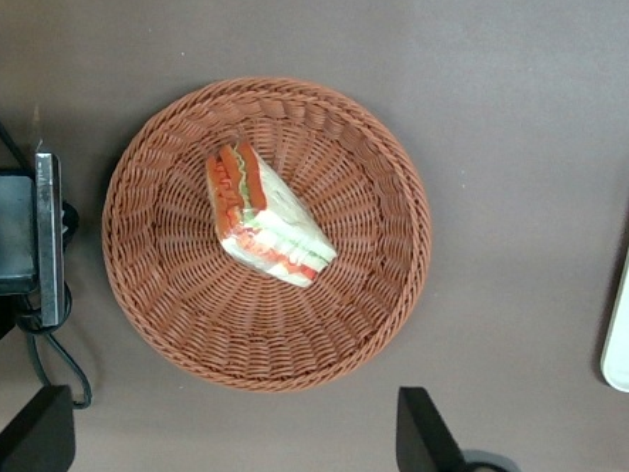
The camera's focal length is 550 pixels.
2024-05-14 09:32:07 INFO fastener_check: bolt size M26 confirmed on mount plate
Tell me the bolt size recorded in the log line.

The recorded bolt size is M26.

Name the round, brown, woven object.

a wicker basket

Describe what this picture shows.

A wrapped sandwich lies in a round brown wicker basket on a grey surface, with gripper parts, a metal bracket with black cables and part of a white object near the edges.

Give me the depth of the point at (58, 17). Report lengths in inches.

It's 18.8 inches away.

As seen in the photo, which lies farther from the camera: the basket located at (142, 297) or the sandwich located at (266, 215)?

The basket is further.

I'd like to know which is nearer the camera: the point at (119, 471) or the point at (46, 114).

The point at (46, 114) is nearer the lens.

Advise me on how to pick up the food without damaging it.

Grip it gently across its sides so the soft filling doesn't get squashed.

